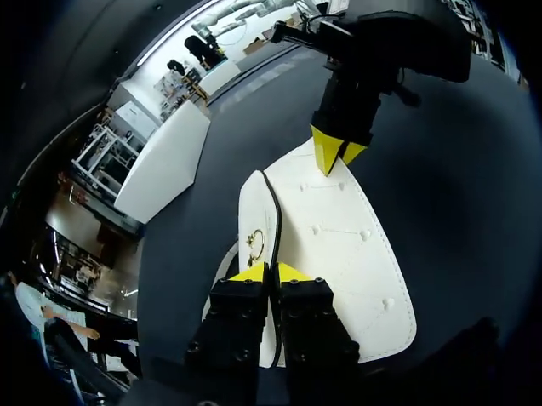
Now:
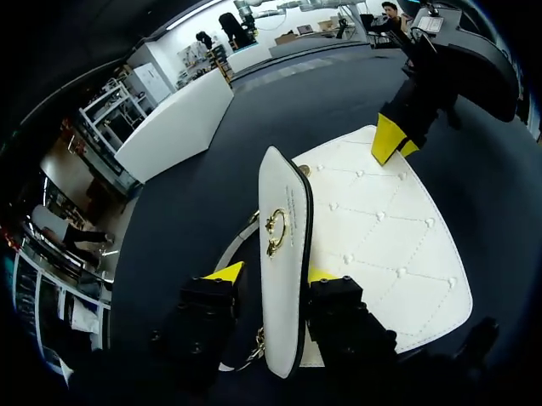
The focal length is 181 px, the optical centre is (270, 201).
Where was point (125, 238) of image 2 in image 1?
[140, 277]
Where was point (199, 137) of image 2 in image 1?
[184, 172]
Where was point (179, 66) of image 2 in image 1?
[158, 98]
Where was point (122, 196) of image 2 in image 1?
[132, 235]
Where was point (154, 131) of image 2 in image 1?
[143, 176]
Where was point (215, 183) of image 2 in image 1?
[204, 213]
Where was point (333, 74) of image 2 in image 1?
[297, 76]
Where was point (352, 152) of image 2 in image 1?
[303, 164]
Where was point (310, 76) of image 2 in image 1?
[275, 84]
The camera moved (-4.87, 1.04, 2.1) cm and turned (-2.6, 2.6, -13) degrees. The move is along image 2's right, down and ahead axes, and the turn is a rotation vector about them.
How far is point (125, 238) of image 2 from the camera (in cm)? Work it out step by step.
In image 1: (140, 277)
Lens distortion: too large to triangulate
Depth by eye ≈ 36.0 cm
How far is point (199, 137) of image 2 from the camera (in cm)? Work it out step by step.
In image 1: (184, 172)
Lens distortion: too large to triangulate
Depth by eye ≈ 39.4 cm
